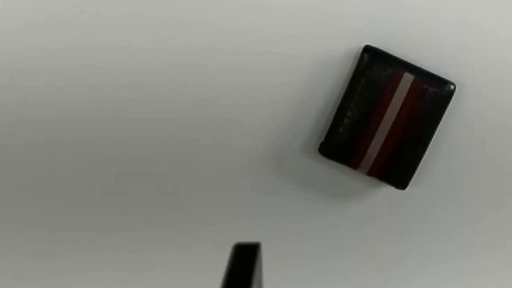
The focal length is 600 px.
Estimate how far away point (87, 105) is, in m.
0.539
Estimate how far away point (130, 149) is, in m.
0.554
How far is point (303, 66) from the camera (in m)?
0.531
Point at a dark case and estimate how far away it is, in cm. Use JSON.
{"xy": [396, 100], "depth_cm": 52.0}
